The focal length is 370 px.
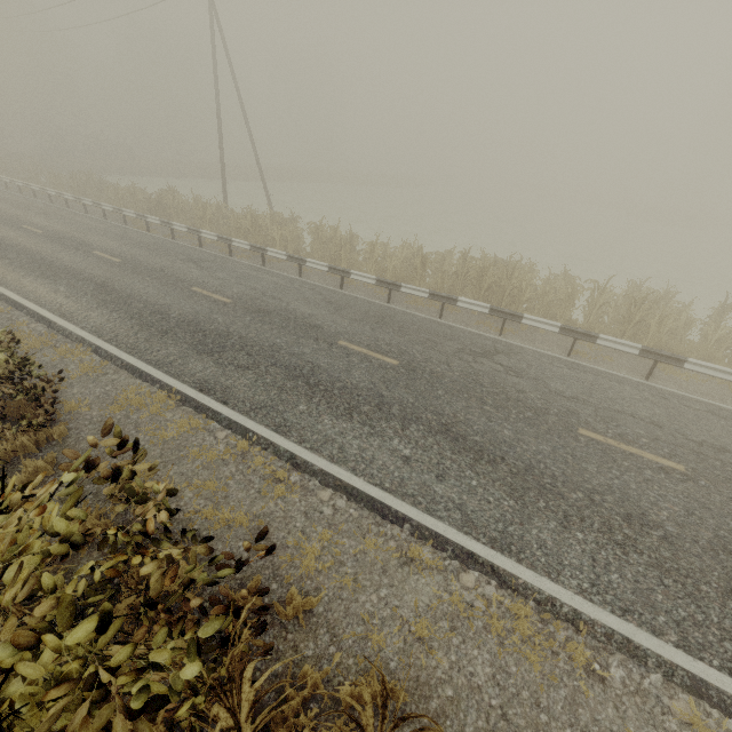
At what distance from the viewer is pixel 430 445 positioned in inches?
262

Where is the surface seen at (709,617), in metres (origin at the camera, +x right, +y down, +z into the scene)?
(4.23, 3.09, 4.50)

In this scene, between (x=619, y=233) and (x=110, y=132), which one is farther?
(x=110, y=132)

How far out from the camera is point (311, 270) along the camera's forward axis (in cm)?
1556

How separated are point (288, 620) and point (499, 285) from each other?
1162 cm

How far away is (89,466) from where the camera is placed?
9.73 ft

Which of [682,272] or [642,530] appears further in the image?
[682,272]

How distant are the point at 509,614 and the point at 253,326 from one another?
8457 mm

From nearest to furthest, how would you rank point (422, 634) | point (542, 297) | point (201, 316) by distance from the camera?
point (422, 634) < point (201, 316) < point (542, 297)

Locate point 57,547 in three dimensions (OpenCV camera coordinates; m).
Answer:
(-1.71, 1.01, 2.04)

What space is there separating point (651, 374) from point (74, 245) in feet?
68.3

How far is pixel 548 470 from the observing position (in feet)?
20.8

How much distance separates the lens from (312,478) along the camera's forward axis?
19.7 ft

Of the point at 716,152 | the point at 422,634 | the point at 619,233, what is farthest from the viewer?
the point at 716,152

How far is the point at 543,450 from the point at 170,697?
651 centimetres

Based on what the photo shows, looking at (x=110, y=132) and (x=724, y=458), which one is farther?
(x=110, y=132)

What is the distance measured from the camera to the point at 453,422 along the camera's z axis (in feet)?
23.7

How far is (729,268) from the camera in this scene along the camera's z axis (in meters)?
28.4

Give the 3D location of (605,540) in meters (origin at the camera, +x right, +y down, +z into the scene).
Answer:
(3.46, 2.52, 5.28)

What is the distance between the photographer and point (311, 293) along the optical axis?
42.0ft
